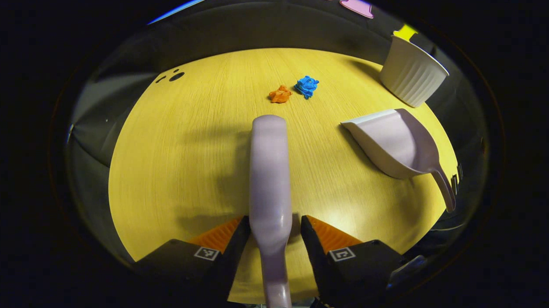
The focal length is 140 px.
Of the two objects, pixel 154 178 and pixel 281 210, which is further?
pixel 154 178

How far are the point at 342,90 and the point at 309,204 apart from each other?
0.277 metres

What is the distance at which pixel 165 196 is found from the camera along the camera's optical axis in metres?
0.152

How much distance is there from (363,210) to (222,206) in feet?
0.621

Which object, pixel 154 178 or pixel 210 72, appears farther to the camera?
pixel 210 72

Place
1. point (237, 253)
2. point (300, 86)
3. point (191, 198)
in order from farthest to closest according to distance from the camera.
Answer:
point (300, 86)
point (191, 198)
point (237, 253)

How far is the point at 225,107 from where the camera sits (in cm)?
22.2

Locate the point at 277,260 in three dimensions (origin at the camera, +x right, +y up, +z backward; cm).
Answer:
(0.3, -10.5, -8.8)

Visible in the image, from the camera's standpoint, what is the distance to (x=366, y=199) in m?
0.158

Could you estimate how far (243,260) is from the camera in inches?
4.75

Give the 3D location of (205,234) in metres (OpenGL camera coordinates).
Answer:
(-0.058, -0.077, -0.089)

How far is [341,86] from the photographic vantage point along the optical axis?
0.266 meters

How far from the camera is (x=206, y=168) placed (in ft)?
0.570

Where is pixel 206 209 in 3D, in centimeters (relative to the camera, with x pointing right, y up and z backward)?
(-8.7, -8.0, -14.9)

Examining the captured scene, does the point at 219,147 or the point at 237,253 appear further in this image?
the point at 219,147

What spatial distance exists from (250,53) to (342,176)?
465mm

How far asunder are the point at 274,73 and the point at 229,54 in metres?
0.237

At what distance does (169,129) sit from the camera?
0.664 ft

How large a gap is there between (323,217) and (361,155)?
12.1cm

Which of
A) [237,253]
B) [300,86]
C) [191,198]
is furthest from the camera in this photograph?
[300,86]

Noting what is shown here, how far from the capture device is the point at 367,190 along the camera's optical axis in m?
0.164

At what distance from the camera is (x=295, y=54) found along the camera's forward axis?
0.338 m

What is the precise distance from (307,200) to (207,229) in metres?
0.134
